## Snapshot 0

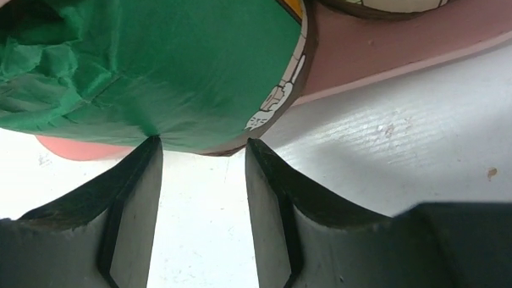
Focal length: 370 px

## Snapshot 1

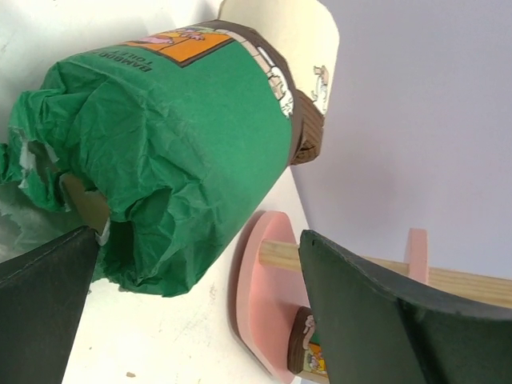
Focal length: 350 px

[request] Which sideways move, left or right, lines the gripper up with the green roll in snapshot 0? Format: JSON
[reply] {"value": "left"}
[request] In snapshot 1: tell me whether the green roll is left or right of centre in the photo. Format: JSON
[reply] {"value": "left"}
